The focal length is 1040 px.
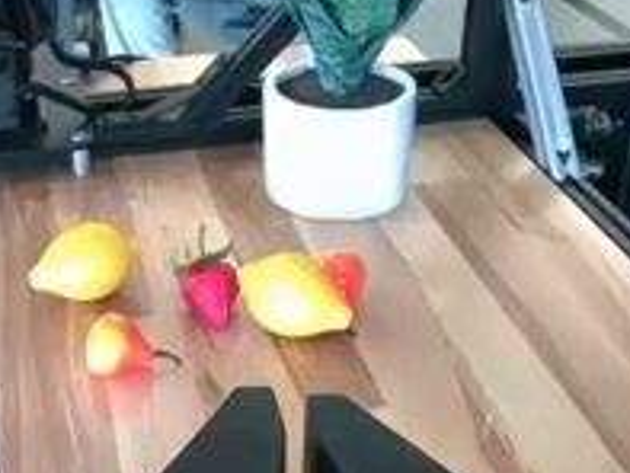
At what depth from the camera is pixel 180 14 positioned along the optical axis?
2321 mm

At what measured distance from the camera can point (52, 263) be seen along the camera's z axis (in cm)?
56.8

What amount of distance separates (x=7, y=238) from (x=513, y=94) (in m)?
0.402

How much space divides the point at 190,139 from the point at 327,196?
0.147 meters

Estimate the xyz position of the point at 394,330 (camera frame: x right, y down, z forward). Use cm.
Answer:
(4.2, 5.2, 57.2)

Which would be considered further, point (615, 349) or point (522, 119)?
point (522, 119)

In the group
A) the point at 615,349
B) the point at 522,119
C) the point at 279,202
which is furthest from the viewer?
the point at 522,119

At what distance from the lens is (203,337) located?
560mm

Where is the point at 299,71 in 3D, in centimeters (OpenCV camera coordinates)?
(-1.3, -11.0, 70.5)

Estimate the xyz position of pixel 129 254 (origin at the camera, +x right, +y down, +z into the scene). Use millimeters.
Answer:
(-107, 10, 586)

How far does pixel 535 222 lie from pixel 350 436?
23.88 inches

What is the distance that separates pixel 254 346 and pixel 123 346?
0.074 metres

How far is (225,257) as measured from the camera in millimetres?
634

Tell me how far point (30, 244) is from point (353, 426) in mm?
578

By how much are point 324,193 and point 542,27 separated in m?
0.230

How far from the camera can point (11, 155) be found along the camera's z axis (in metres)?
0.713

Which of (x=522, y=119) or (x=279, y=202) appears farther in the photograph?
(x=522, y=119)

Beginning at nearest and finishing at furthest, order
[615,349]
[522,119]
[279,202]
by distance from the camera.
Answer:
[615,349], [279,202], [522,119]

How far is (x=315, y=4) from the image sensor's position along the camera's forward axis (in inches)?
25.06

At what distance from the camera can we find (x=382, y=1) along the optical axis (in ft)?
2.060

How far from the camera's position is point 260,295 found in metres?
0.554

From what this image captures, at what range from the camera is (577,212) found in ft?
2.277
